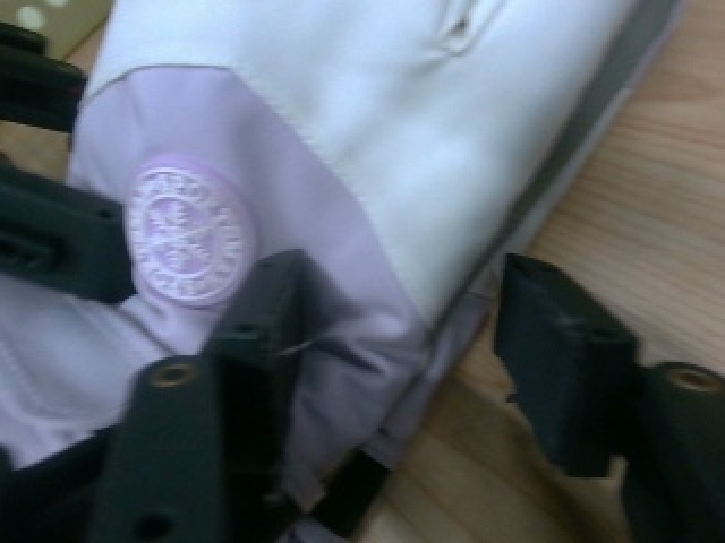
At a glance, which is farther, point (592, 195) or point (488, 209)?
point (592, 195)

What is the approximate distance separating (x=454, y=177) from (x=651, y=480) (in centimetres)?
5.4

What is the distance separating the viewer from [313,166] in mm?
89

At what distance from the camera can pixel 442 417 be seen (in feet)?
0.369

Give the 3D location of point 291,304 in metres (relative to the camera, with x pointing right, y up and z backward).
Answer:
(-0.012, -0.005, -0.082)

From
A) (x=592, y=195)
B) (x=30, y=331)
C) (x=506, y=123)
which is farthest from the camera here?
(x=592, y=195)

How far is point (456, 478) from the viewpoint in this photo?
0.107m

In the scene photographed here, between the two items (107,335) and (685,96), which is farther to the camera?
(685,96)

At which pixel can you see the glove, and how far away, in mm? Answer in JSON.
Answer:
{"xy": [347, 102], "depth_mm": 87}

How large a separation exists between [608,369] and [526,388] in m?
0.016

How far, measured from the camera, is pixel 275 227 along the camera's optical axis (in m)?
0.094

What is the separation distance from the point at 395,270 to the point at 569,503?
0.196 ft

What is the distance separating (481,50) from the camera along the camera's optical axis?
0.081 metres

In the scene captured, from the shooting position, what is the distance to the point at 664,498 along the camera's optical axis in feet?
0.199

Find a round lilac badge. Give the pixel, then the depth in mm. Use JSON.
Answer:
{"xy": [186, 234], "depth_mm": 94}

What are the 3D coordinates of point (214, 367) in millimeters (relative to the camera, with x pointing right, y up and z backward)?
(-20, -13, -66)

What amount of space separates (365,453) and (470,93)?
69 millimetres

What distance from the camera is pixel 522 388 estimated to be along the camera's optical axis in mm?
84

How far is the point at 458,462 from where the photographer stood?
108 millimetres
